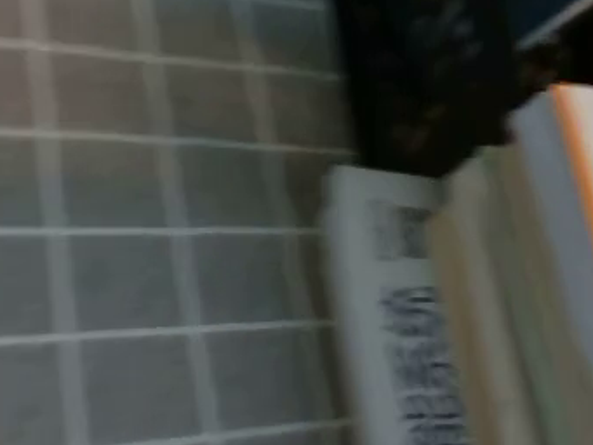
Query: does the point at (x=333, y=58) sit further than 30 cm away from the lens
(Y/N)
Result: Y
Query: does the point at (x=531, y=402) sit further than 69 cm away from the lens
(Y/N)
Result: N
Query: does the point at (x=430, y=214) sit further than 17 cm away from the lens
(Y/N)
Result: Y
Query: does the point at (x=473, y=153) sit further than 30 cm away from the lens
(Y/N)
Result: Y
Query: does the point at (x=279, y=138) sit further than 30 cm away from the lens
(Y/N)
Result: Y
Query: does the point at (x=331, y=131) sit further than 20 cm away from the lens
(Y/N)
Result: Y
